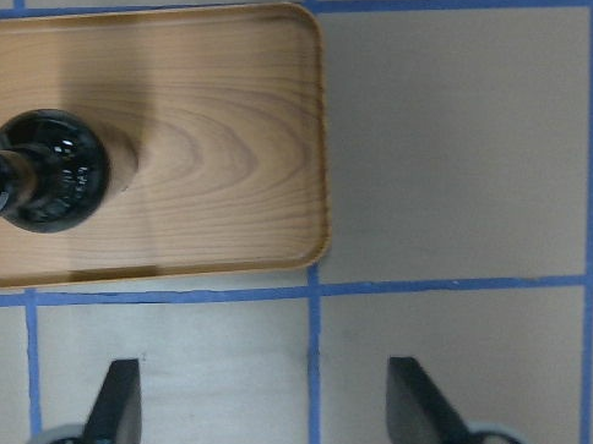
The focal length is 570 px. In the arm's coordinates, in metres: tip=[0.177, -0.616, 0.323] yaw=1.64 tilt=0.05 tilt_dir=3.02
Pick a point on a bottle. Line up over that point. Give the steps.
Bottle: at (47, 171)
Where the gripper would land: (229, 225)
Error right in the image ≈ -0.096 m
Error up in the image ≈ 0.055 m
Image right, in the arm's axes = (cos(yaw), sin(yaw)) = (cos(1.64), sin(1.64)) = (-0.069, 0.998)
Image up, in the arm's axes = (-sin(yaw), cos(yaw)) = (-0.998, -0.069)
Move = error right · image right + error up · image up = -0.096 · (-0.069, 0.998) + 0.055 · (-0.998, -0.069) = (-0.048, -0.100) m
New position = tip + move = (0.177, -0.616) + (-0.048, -0.100) = (0.129, -0.716) m
Length of the move = √((-0.048)² + (-0.100)²) = 0.111 m
Lined up before moving (within 0.02 m)? 0.111 ≥ 0.02, so no
